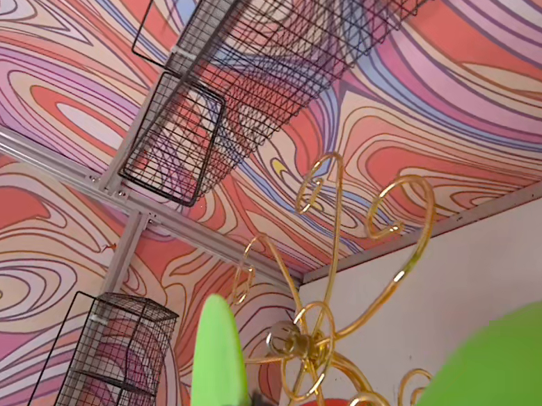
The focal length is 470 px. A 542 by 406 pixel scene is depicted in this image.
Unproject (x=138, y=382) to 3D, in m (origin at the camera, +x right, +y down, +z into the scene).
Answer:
(-0.239, 0.294, 0.841)

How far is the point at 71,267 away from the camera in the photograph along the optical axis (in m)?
0.856

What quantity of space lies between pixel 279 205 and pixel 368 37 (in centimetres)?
39.7

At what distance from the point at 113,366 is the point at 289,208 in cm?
40.4

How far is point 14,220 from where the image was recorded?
2.723 ft

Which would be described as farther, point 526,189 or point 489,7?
point 526,189

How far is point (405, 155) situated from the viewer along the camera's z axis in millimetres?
663

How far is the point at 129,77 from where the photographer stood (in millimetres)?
668

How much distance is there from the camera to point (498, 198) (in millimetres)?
667

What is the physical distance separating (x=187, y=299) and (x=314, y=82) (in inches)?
21.33

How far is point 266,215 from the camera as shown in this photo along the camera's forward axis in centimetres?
89.4

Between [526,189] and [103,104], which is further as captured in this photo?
[103,104]

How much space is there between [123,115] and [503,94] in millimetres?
547

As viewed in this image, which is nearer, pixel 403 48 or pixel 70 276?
pixel 403 48

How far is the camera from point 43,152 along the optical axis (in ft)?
2.858

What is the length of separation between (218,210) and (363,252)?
28.9cm

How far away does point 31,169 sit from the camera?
87.1cm

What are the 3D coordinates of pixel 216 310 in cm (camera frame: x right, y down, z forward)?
(-1.5, 2.6, 12.6)

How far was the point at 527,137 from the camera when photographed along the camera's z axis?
57.9 centimetres

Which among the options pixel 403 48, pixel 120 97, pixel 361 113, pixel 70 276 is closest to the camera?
pixel 403 48

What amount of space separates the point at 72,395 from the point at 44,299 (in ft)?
0.524

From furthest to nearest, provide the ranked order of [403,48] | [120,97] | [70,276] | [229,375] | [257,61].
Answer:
[70,276]
[120,97]
[257,61]
[403,48]
[229,375]

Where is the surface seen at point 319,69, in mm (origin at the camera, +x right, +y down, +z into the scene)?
(57, -154, 567)
